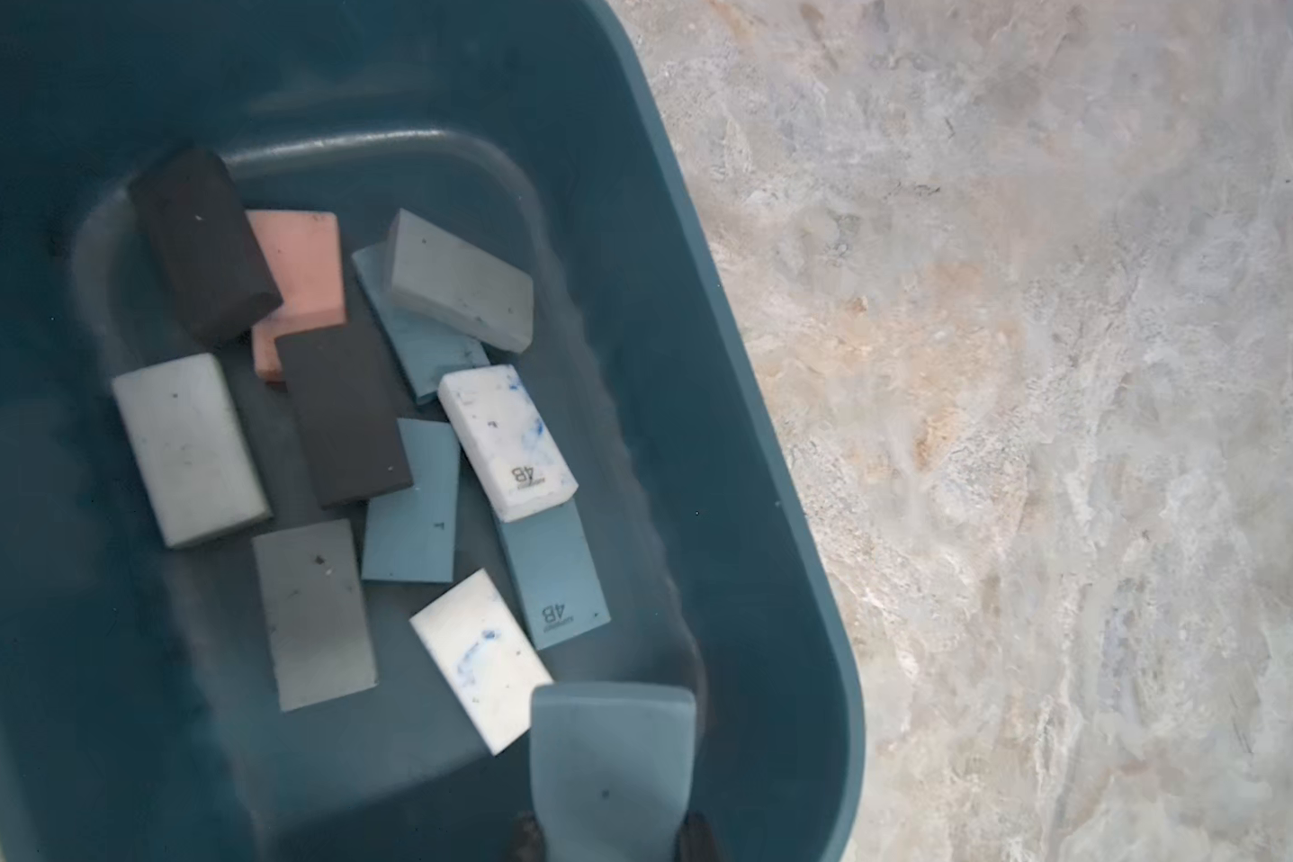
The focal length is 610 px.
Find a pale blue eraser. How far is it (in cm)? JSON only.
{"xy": [548, 555], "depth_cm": 18.3}
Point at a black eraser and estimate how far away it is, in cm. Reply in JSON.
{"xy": [188, 206], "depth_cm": 16.2}
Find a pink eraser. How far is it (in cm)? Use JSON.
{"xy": [296, 236], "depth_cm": 17.3}
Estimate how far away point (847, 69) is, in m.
0.264
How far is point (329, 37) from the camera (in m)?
0.163
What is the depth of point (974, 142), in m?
0.282
